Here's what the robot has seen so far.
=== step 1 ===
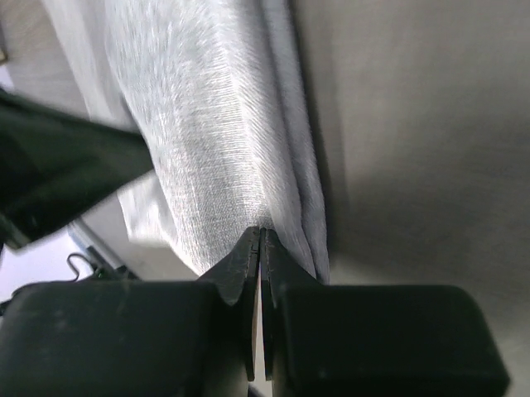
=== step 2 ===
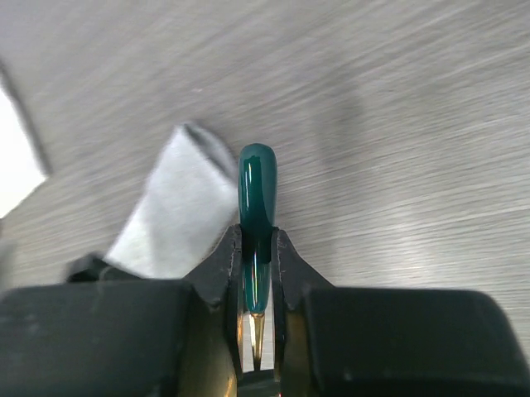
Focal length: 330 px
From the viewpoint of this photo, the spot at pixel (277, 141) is 257 millimeters away.
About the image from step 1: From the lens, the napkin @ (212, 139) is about 151 millimeters away.
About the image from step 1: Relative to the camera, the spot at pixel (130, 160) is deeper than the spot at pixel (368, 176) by 79 millimeters.
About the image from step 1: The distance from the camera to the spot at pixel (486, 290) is 88 millimeters.
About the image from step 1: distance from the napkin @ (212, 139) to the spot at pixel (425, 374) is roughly 135 millimeters
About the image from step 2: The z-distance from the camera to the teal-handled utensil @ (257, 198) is 132 millimeters.
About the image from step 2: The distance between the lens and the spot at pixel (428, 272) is 227 millimeters.
